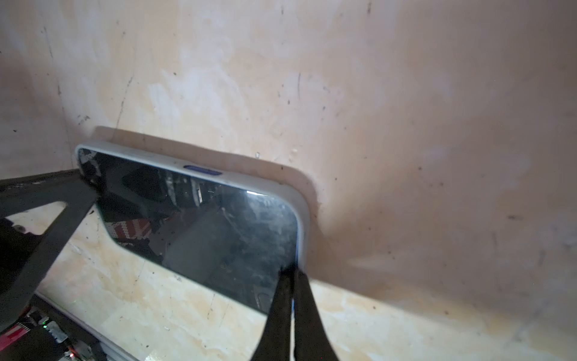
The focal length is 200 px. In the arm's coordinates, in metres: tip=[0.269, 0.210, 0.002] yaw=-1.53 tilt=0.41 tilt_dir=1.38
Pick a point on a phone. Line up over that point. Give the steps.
Phone: at (221, 226)
Going straight down, the gripper lands at: (295, 280)
Error right in the picture ≈ -0.035 m
Error up in the picture ≈ 0.024 m
Picture right, in the arm's axes = (cos(yaw), sin(yaw)) = (cos(-1.53), sin(-1.53)) = (0.041, -0.999)
Picture up, in the arm's axes = (-sin(yaw), cos(yaw)) = (0.999, 0.041)
Move = error right × picture right + error up × picture up = -0.035 × (0.041, -0.999) + 0.024 × (0.999, 0.041) = (0.023, 0.036) m
Goal = tip + move = (0.269, 0.210) + (0.023, 0.036) = (0.292, 0.246) m
Distance to move = √(0.023² + 0.036²) = 0.043 m
Already lined up (within 0.02 m)? 0.043 ≥ 0.02, so no
